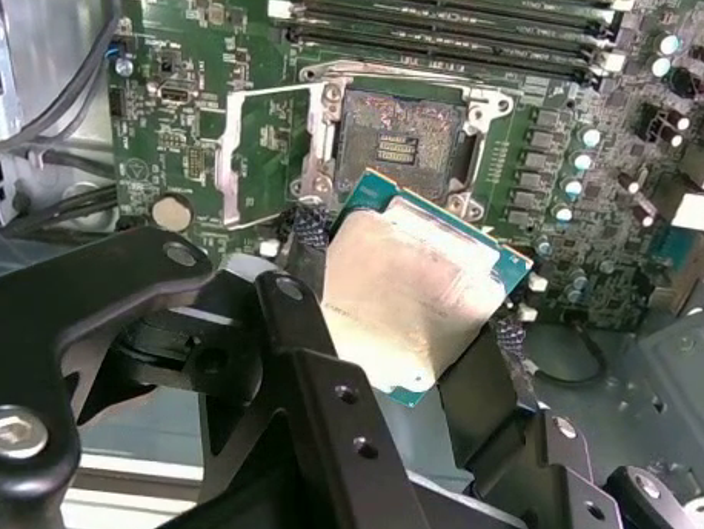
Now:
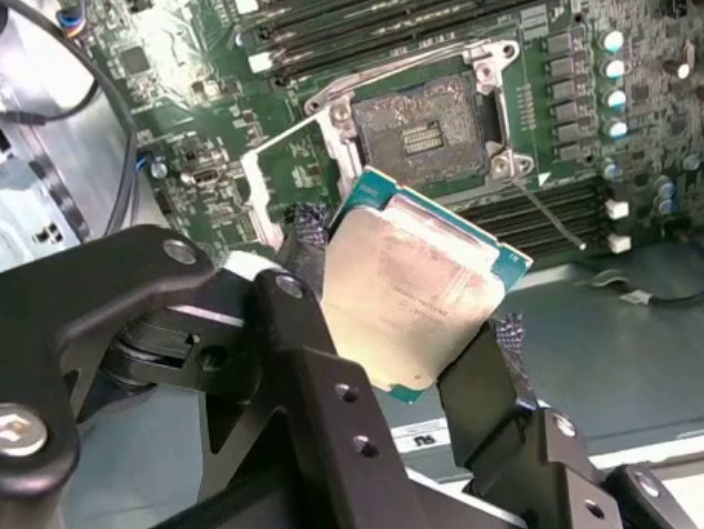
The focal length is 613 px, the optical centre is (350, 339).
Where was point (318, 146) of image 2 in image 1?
[298, 115]
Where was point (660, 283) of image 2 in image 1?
[547, 360]
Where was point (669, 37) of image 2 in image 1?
[632, 154]
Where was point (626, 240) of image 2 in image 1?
[533, 312]
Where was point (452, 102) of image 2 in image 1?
[437, 128]
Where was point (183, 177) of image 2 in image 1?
[149, 86]
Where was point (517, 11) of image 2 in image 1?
[524, 74]
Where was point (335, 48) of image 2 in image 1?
[353, 30]
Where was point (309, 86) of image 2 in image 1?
[313, 54]
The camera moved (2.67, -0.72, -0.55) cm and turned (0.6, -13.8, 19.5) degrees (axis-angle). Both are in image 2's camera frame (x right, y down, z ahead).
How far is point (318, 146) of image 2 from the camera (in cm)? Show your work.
In image 1: (298, 115)
Lens distortion: small
Corrected for the turn = (298, 115) rotated by (-0.6, 13.8, -19.5) degrees = (373, 129)
Parallax in x = 373 − 318 = 55 px
Pixels from centre = 373 − 350 = 23 px
Depth = (focal length × move right − pixels from centre × move ahead) ÷ parallax = (613 × 2.67 − 23 × (-0.55)) ÷ 55 = (1636.71 − (-12.65)) ÷ 55 = 1649.36 ÷ 55 = 30.0 cm
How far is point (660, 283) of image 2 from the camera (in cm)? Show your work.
In image 1: (547, 360)
Lens distortion: small
Corrected for the turn = (547, 360) rotated by (-0.6, 13.8, -19.5) degrees = (720, 267)
Parallax in x = 720 − 660 = 60 px
Pixels from centre = 720 − 350 = 370 px
Depth = (focal length × move right − pixels from centre × move ahead) ÷ parallax = (613 × 2.67 − 370 × (-0.55)) ÷ 60 = (1636.71 − (-203.5)) ÷ 60 = 1840.21 ÷ 60 = 30.7 cm
